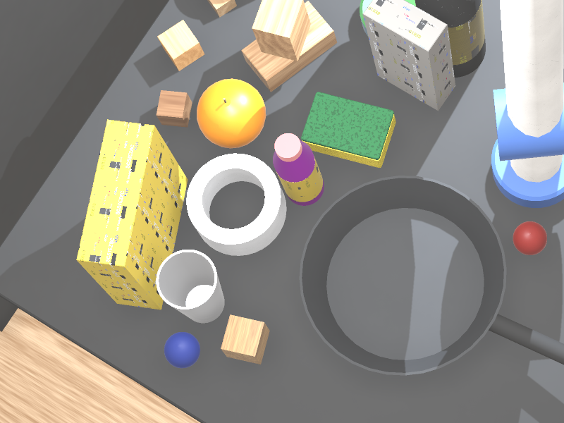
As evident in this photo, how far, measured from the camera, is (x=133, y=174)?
1.912 m

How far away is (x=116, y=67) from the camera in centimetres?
268.3

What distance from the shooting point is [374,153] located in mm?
2045

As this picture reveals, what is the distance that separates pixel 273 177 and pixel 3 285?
0.361m

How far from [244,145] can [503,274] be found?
1.196 feet

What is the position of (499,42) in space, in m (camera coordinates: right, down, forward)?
(0.266, -0.207, 2.103)

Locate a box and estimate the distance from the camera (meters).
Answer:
(411, 50), 1.946 meters

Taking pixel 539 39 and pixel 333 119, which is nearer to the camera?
pixel 539 39

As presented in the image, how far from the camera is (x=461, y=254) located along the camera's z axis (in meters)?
2.025

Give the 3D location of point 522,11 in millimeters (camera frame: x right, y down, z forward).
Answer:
(226, -188, 1613)

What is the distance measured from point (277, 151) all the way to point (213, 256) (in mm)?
195

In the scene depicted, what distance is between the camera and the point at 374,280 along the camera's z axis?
2.030 meters

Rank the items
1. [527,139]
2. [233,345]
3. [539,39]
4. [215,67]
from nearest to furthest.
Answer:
[539,39] → [527,139] → [233,345] → [215,67]

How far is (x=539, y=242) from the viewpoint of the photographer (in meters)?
1.985

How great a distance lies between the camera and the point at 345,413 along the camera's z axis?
199.1 cm

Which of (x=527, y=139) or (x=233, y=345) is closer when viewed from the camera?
(x=527, y=139)

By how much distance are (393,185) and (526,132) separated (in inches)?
8.74

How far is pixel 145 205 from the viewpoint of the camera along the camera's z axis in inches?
76.11
